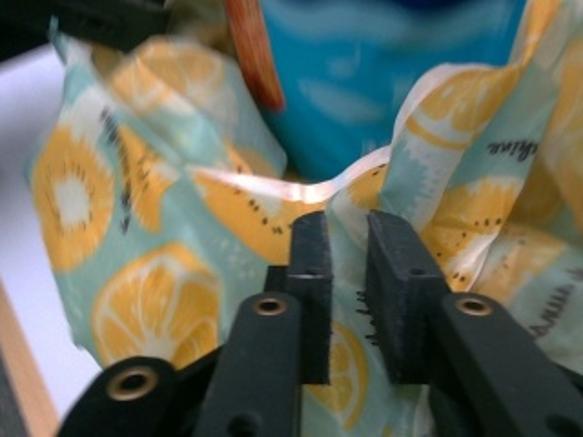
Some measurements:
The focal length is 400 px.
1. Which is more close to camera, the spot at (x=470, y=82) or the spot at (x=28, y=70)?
The spot at (x=470, y=82).
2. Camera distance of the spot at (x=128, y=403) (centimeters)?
5.4 cm.
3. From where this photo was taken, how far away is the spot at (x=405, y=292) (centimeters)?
7.1 cm.
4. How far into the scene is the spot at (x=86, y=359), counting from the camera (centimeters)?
15.0 cm.
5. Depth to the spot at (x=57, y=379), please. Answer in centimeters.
14.7 cm.
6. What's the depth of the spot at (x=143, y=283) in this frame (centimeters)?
9.6 cm.
